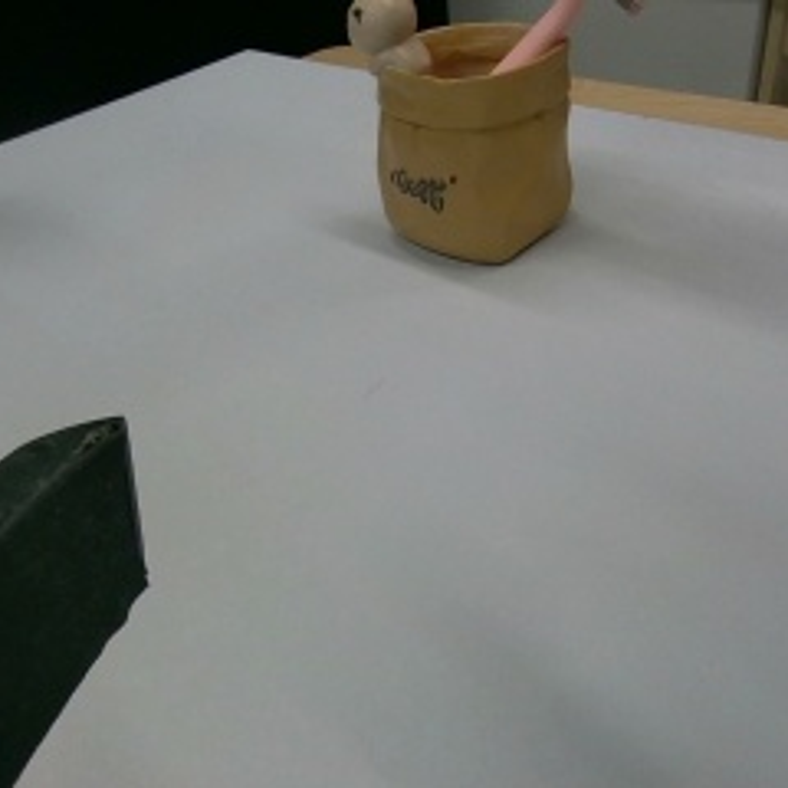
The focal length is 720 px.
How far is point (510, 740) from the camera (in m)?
0.151
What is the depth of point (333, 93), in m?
0.509
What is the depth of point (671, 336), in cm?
24.7
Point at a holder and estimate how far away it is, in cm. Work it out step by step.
Pixel: (477, 146)
Edges: (379, 144), (566, 144)
Apparent span = 566 - 379 = 187 px
True span ≈ 7.5 cm
Depth = focal length · true span / apparent span = 720 · 7.5 / 187 = 28.9 cm
